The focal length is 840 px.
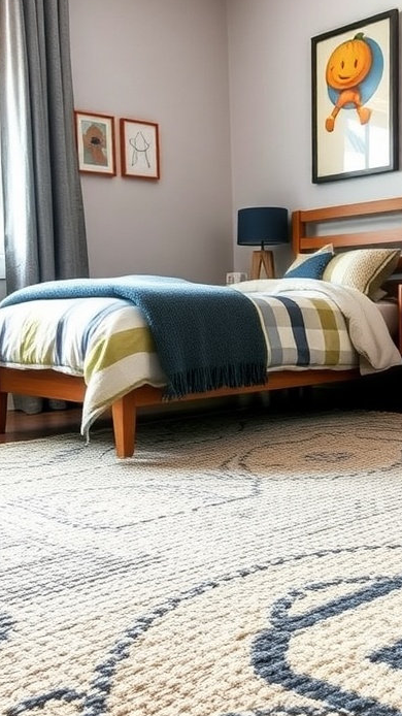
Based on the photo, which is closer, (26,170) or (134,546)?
(134,546)

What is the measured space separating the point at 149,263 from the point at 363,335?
6.27ft

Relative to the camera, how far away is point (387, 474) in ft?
7.36

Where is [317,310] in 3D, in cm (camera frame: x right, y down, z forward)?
(46, -19, 329)

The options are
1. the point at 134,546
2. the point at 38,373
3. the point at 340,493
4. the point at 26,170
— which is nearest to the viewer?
the point at 134,546

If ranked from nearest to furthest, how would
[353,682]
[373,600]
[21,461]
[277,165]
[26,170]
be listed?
1. [353,682]
2. [373,600]
3. [21,461]
4. [26,170]
5. [277,165]

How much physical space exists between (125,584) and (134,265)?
3.69 m

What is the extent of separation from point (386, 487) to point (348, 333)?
1406 mm

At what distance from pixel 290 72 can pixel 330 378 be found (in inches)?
92.0

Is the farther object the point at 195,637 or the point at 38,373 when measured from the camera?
the point at 38,373

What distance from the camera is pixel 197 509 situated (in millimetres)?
1915

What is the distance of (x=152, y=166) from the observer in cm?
498

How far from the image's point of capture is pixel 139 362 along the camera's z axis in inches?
102

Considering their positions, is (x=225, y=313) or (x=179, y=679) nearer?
(x=179, y=679)

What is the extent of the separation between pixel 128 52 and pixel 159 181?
0.71 m

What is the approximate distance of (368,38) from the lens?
4497 mm

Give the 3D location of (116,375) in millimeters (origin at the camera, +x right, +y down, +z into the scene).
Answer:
(-251, 52, 2543)

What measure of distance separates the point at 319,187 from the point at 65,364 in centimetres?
251

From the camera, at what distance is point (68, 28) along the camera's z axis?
14.6 ft

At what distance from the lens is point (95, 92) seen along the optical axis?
4.70m

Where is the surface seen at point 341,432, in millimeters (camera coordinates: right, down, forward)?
(503, 267, 2992)

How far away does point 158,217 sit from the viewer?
5.04 m

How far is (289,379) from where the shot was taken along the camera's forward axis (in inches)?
125
